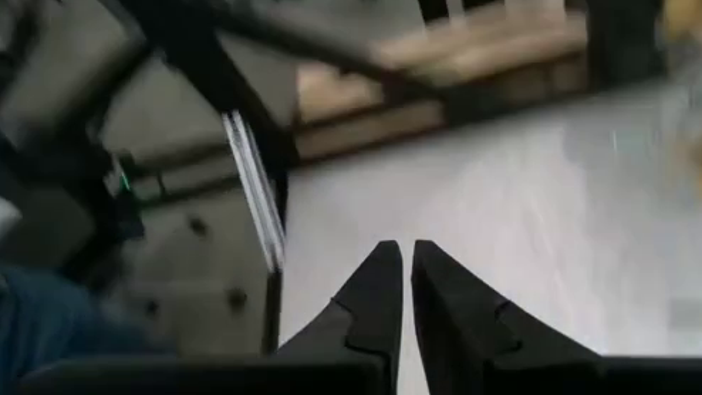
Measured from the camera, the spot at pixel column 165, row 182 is 59.4 cm away.
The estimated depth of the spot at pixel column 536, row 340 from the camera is 6.2 cm.
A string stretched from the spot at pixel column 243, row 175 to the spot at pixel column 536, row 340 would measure 42.5 cm.
